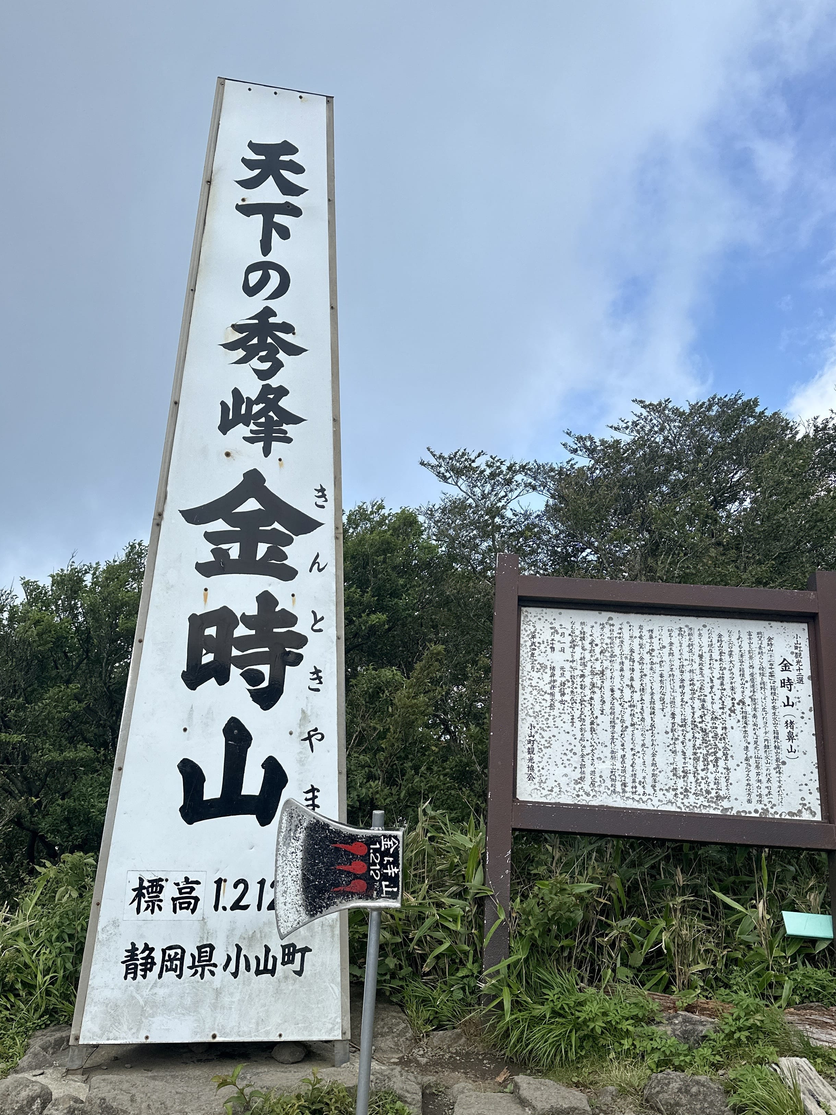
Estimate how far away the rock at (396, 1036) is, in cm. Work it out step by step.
Opposite edges: (387, 1003), (387, 1062)
Real size ≈ 32.5 cm
Size in pixels = 1062 - 1003 = 59 px
Focal length ≈ 880 px
Depth = focal length * real size / size in pixels = 880 * 32.5 / 59 = 484.7 cm
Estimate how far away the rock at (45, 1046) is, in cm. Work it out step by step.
Opposite edges: (12, 1071), (70, 1027)
Real size ≈ 37.8 cm
Size in pixels = sqrt((70 - 12)^2 + (1071 - 1027)^2) = 73 px
Depth = focal length * real size / size in pixels = 880 * 37.8 / 73 = 455.7 cm
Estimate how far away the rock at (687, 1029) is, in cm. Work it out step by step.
Opposite edges: (666, 1015), (706, 1035)
Real size ≈ 23.3 cm
Size in pixels = sqrt((706 - 666)^2 + (1035 - 1015)^2) = 45 px
Depth = focal length * real size / size in pixels = 880 * 23.3 / 45 = 455.6 cm
